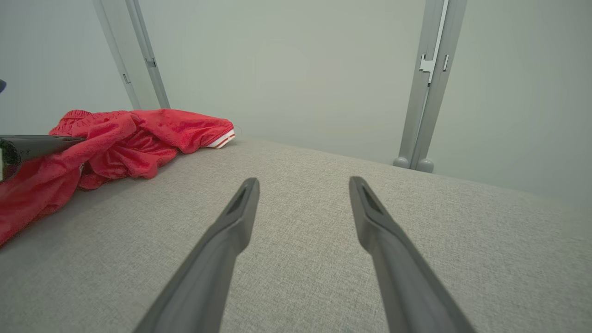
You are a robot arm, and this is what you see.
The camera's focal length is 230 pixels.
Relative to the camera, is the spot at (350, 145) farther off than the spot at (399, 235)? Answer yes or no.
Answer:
yes
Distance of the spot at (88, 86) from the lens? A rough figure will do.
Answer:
~65 centimetres
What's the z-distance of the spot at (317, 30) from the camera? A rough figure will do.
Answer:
~52 centimetres
